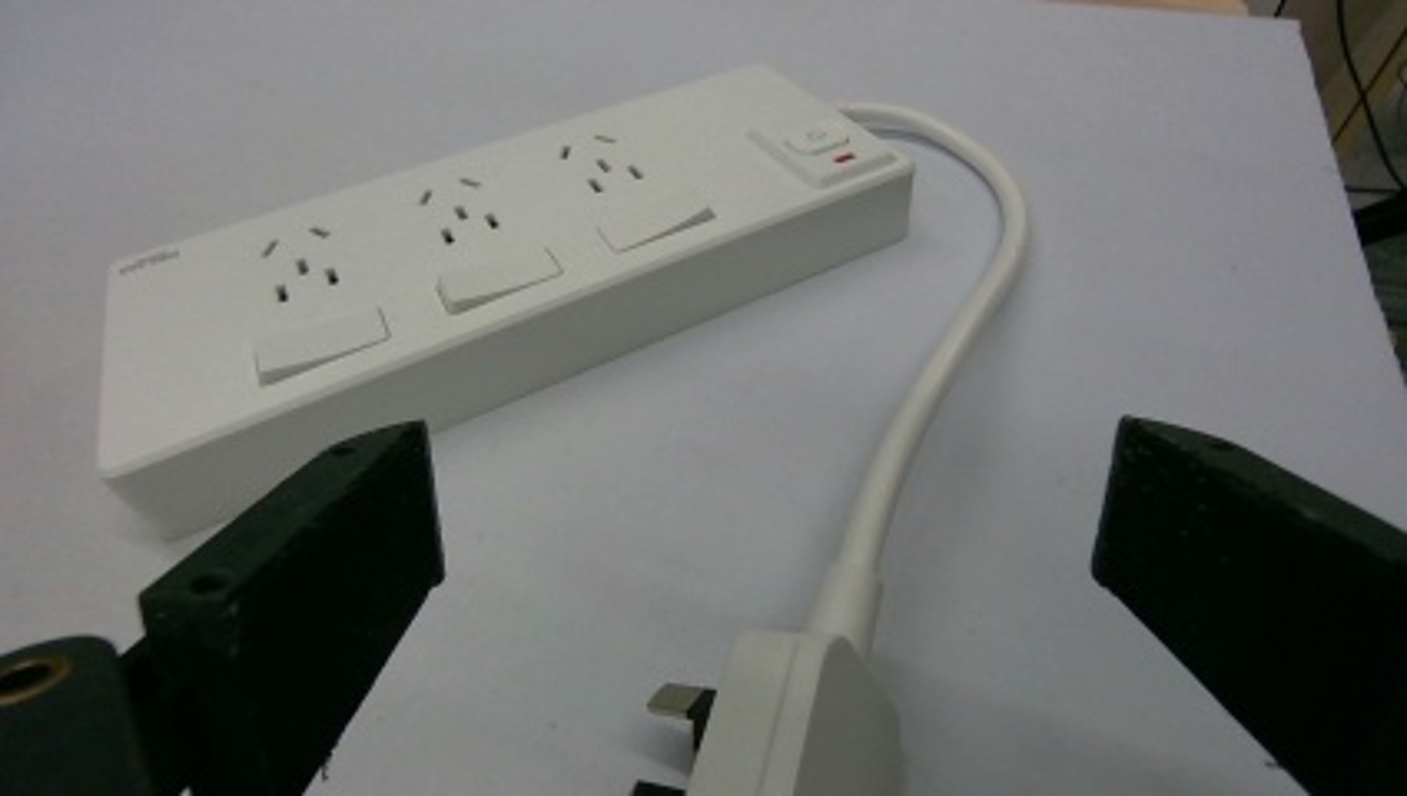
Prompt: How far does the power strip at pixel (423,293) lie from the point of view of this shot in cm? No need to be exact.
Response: Approximately 18 cm.

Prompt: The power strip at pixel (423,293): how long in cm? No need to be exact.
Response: It measures roughly 21 cm.

